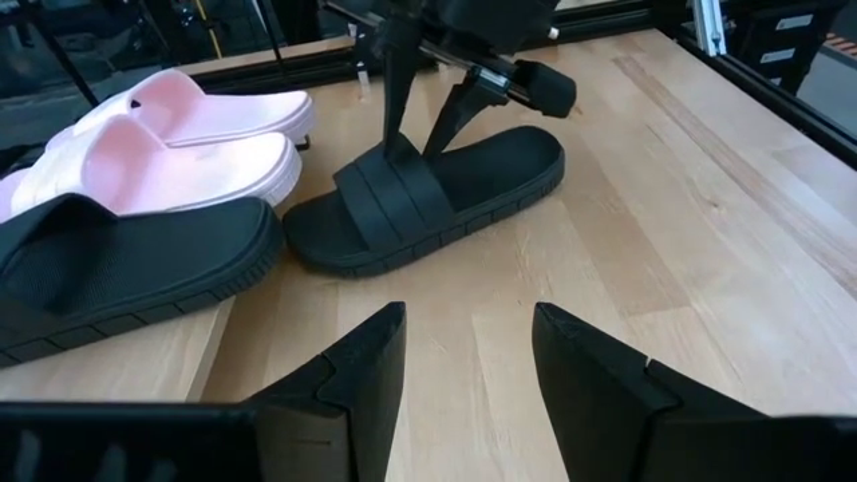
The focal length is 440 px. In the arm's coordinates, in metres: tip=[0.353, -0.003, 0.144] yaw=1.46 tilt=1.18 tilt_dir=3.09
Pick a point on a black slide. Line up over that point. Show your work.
Black slide: at (406, 205)
Where the gripper would land: below the picture
Offset right in the picture ≈ -0.042 m
Offset up in the picture ≈ 0.181 m
Picture right, in the arm's axes = (cos(yaw), sin(yaw)) = (cos(1.46), sin(1.46)) = (0.111, 0.994)
Picture up, in the arm's axes = (-sin(yaw), cos(yaw)) = (-0.994, 0.111)
Move = offset right × picture right + offset up × picture up = -0.042 × (0.111, 0.994) + 0.181 × (-0.994, 0.111) = (-0.185, -0.022) m
Goal = tip + move = (0.353, -0.003) + (-0.185, -0.022) = (0.168, -0.025) m
Length of the move = √((-0.185)² + (-0.022)²) = 0.186 m
Already lined up (within 0.02 m)? 0.186 ≥ 0.02, so no
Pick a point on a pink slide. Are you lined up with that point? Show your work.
Pink slide: at (192, 118)
Where the gripper would land: below the picture
Offset right in the picture ≈ -0.248 m
Offset up in the picture ≈ 0.311 m
Picture right, in the arm's axes = (cos(yaw), sin(yaw)) = (cos(1.46), sin(1.46)) = (0.111, 0.994)
Picture up, in the arm's axes = (-sin(yaw), cos(yaw)) = (-0.994, 0.111)
Move = offset right × picture right + offset up × picture up = -0.248 × (0.111, 0.994) + 0.311 × (-0.994, 0.111) = (-0.337, -0.212) m
Goal = tip + move = (0.353, -0.003) + (-0.337, -0.212) = (0.016, -0.215) m
Length of the move = √((-0.337)² + (-0.212)²) = 0.398 m
Lined up (within 0.02 m)? 0.398 ≥ 0.02, so no
